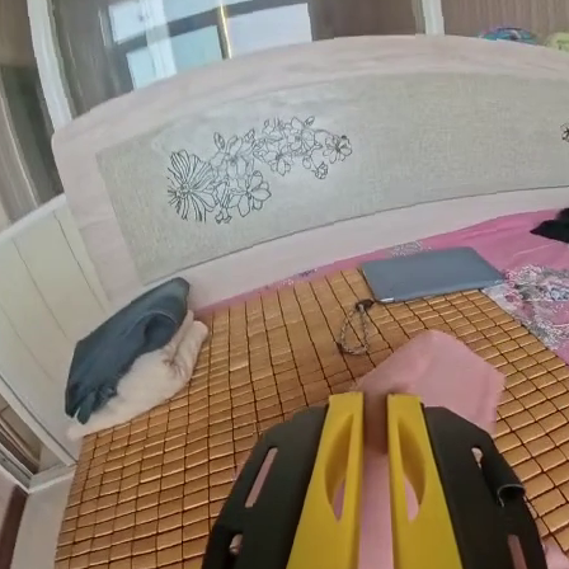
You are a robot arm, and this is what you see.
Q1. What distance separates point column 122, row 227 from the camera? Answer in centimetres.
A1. It's 89.1 cm away.

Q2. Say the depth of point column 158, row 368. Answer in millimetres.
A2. Around 617 mm.

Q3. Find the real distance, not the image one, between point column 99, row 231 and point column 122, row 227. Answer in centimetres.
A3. Around 6.4 cm, point to point.

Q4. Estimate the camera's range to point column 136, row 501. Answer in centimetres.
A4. I'd estimate 46.1 cm.

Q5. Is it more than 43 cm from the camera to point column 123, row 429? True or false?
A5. true

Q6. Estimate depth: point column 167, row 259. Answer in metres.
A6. The depth is 0.919 m.

